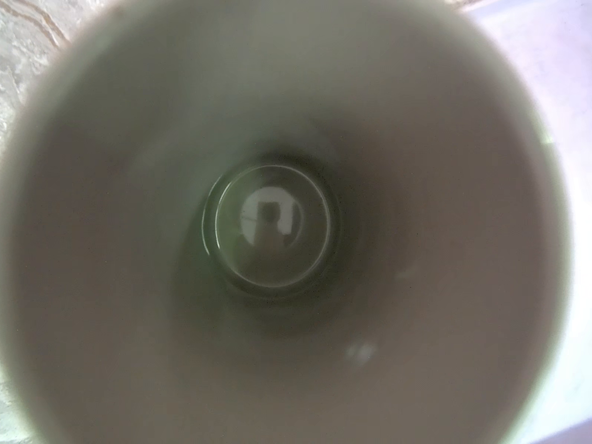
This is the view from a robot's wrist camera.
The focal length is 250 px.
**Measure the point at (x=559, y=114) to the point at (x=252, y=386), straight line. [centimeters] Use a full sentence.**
The segment joining the point at (x=559, y=114) and the point at (x=252, y=386) has a length of 23.1 centimeters.

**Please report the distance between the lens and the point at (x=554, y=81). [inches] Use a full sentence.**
The point at (x=554, y=81) appears at a camera distance of 6.5 inches.

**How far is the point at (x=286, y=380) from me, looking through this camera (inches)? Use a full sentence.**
Along the camera's viewing axis, the point at (x=286, y=380) is 3.0 inches out.

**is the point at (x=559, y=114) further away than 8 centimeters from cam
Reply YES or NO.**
YES

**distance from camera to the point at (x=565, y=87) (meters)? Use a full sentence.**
The point at (x=565, y=87) is at a depth of 0.166 meters.

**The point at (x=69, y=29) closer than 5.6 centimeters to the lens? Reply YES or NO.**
NO

